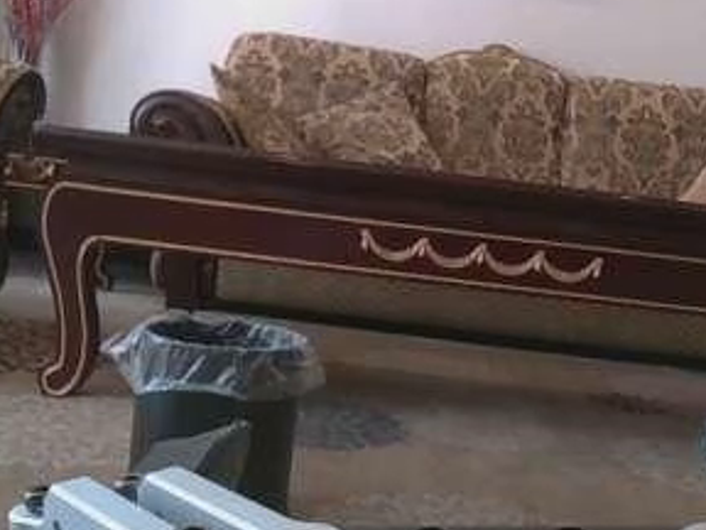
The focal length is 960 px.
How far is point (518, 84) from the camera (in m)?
3.572
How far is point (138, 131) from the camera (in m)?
2.817
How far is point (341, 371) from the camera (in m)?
2.320
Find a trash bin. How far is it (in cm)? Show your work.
Location: (202, 374)
Endpoints: (121, 372), (295, 422)
Size in pixels = √((295 − 121)² + (422 − 372)²) = 181 px
Real size ≈ 23.5 cm
Distance from the camera = focal length × real size ÷ size in pixels = 960 × 23.5 ÷ 181 = 124.6 cm
